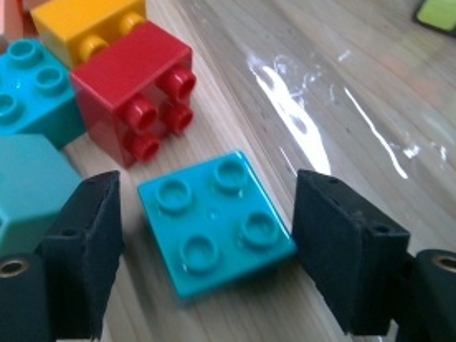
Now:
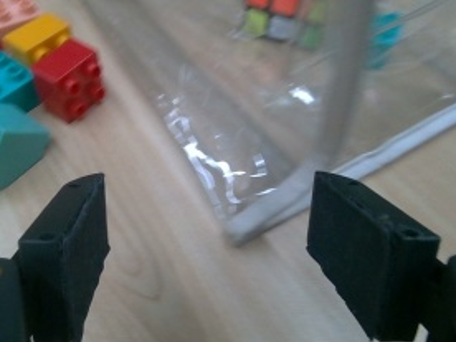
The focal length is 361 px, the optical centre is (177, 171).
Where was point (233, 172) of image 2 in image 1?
hidden
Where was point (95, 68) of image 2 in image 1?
[185, 81]
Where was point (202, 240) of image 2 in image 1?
out of view
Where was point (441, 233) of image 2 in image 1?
out of view
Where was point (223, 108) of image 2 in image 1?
[392, 161]
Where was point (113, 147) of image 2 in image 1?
hidden
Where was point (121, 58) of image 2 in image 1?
[216, 54]
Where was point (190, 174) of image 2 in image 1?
hidden
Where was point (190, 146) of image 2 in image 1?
hidden
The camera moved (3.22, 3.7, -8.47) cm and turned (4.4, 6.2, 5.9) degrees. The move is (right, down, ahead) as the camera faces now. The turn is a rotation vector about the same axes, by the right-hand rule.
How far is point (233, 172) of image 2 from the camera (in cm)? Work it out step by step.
In image 1: hidden, so can't triangulate
Estimated depth ~ 19.0 cm
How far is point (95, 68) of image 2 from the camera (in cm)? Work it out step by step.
In image 1: (185, 81)
Lens distortion: small
Without the rotation = (185, 81) rotated by (-4.4, -6.2, -5.9) degrees = (138, 111)
Shift in x = 138 - 95 = 43 px
Pixels from centre = 138 - 177 = -39 px
Depth = (focal length * move right - pixels from centre * move ahead) / shift = (361 * 3.22 - (-39) * (-8.47)) / 43 = (1162.42 - 330.33) / 43 = 832.09 / 43 = 19.4 cm
